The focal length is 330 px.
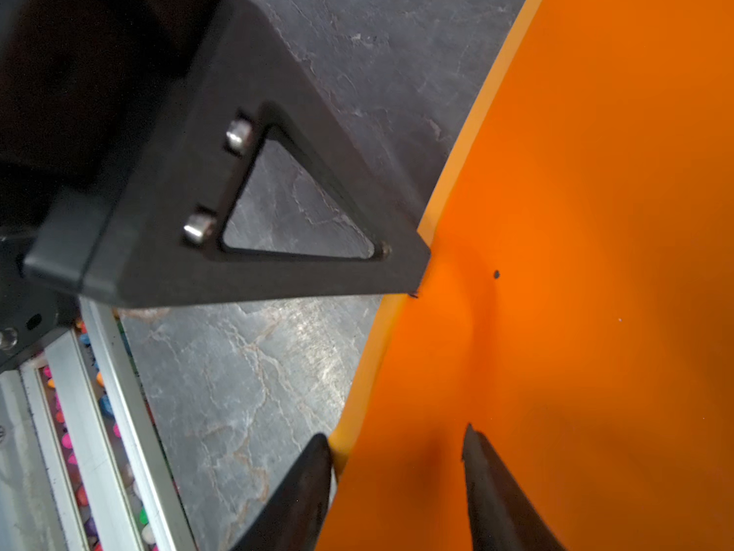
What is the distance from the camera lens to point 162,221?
0.231 ft

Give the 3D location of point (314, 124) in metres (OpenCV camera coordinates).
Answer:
(-0.013, -0.035, 0.082)

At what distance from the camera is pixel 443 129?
16.3 centimetres

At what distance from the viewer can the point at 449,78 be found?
166mm

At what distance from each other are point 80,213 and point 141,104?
2.3 cm

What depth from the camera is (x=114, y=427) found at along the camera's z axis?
197mm

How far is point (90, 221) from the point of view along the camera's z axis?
68mm

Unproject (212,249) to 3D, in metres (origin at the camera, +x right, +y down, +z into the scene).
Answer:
(-0.035, -0.006, 0.080)

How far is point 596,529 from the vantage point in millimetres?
122

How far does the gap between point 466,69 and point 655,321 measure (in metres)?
0.14

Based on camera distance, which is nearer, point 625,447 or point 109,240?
point 109,240

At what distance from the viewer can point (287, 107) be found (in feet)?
0.26

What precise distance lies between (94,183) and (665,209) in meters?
0.19

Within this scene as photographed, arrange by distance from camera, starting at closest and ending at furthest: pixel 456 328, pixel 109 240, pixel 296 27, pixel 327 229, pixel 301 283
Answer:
pixel 109 240 → pixel 301 283 → pixel 456 328 → pixel 327 229 → pixel 296 27

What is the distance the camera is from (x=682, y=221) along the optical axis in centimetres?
13.0

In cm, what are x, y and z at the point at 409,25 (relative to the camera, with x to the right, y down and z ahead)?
(2.4, -12.8, 17.5)

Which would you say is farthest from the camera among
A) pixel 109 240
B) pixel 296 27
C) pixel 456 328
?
pixel 296 27

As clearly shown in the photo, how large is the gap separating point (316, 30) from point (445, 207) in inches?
5.81

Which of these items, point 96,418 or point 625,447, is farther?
point 96,418

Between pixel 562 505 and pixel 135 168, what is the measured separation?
0.553 ft

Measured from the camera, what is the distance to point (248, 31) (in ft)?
0.23

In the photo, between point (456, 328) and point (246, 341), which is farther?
point (246, 341)

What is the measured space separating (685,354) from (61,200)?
0.20 m
